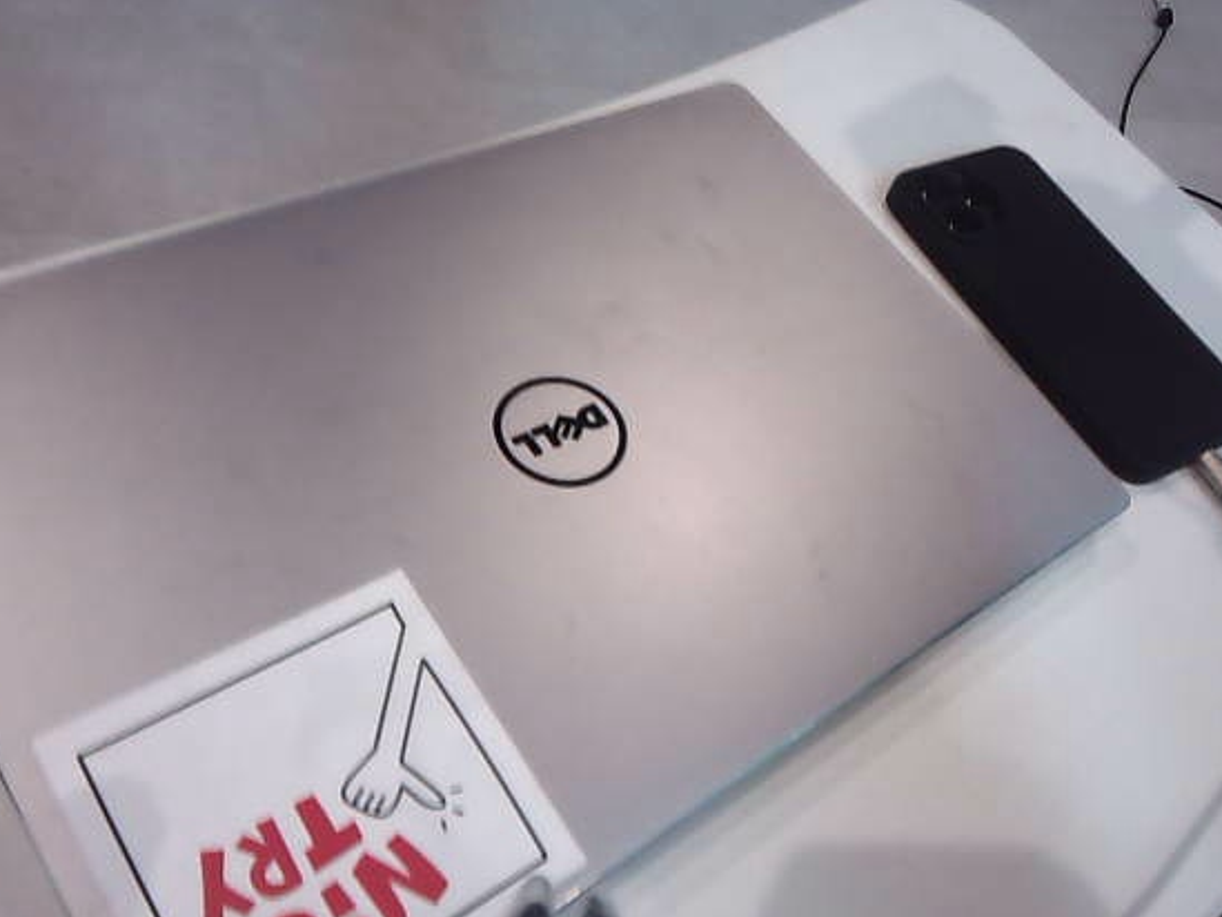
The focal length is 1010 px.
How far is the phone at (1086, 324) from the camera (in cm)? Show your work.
Physical size ≈ 16.2 cm
Edge pixels: (944, 161), (1199, 454)
Size in the image = √((1199 - 944)² + (454 - 161)²) = 388 px
Distance from the camera = focal length · physical size / size in the image = 1010 · 16.2 / 388 = 42.2 cm
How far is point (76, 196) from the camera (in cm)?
118.7
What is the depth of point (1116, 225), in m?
0.457
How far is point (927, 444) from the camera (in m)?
0.336
